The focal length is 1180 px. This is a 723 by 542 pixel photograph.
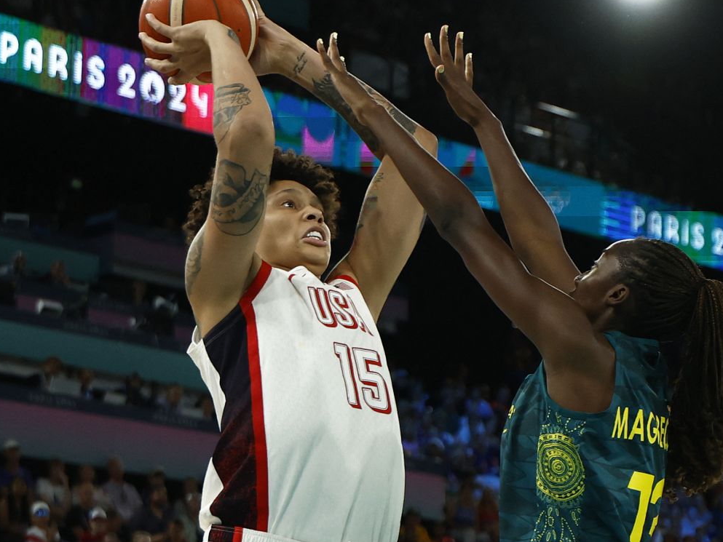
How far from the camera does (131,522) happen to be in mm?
8618

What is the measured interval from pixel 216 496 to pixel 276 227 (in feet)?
2.46

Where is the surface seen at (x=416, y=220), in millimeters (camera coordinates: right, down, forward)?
(156, -141, 3315)

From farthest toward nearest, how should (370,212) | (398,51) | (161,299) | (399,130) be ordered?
(398,51), (161,299), (370,212), (399,130)

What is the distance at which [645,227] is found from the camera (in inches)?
669

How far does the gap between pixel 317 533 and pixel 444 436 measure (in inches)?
404

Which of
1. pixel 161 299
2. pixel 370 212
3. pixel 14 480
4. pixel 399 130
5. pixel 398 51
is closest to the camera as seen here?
pixel 399 130

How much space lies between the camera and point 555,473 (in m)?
2.50

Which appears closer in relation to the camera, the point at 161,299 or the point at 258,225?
the point at 258,225

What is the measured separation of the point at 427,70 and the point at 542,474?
43.3 ft

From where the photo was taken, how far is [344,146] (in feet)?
49.3

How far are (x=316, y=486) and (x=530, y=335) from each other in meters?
0.61

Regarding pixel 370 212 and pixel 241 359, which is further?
pixel 370 212

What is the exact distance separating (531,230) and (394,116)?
61 cm

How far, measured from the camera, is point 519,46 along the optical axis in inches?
683

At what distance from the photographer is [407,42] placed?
15.7m

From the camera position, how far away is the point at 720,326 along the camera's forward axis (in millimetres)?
2523

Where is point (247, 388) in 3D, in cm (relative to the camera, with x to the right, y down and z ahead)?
(-26, 27, 273)

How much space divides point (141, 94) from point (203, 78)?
1078 cm

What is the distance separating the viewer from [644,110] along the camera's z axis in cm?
1827

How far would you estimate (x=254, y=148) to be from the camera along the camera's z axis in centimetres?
274

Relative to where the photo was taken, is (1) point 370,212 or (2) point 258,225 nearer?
(2) point 258,225

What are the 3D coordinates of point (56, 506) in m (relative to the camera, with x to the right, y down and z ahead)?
(-2.15, 1.67, 8.41)
